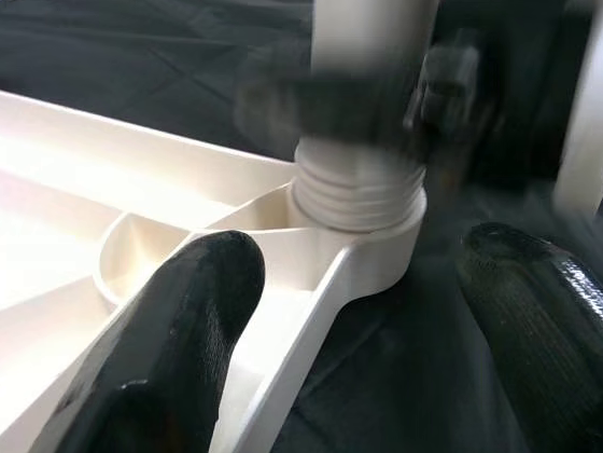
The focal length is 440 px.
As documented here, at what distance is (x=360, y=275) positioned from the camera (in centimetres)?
16.0

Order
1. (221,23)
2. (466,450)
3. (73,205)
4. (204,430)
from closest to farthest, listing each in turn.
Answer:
(204,430)
(466,450)
(73,205)
(221,23)

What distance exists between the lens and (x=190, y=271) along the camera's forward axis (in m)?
0.074

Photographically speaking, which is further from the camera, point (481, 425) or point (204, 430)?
point (481, 425)

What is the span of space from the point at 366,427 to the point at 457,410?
0.029 meters

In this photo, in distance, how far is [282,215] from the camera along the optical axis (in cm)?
15.9

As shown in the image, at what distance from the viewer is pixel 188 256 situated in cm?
8.1

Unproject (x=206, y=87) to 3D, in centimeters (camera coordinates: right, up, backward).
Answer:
(-6.4, 9.4, -29.7)

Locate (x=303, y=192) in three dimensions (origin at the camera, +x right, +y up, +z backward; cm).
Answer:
(0.1, 1.2, -15.0)

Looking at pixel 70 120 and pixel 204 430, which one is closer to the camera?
pixel 204 430

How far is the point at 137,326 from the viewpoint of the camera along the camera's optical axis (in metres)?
0.063

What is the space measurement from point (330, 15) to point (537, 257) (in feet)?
0.262

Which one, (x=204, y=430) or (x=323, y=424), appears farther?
(x=323, y=424)

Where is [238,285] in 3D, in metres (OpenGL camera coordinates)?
(-0.012, -0.011, -0.085)

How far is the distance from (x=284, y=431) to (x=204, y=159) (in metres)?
0.117

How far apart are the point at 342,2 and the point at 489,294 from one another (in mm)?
78

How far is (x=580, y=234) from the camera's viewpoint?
192mm

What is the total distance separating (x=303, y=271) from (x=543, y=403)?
98 mm

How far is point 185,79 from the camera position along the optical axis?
0.309 meters

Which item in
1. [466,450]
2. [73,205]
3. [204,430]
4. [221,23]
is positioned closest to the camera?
[204,430]

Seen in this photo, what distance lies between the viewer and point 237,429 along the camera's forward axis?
0.347 feet

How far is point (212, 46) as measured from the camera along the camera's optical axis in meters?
0.357

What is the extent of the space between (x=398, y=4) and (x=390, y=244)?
0.255ft
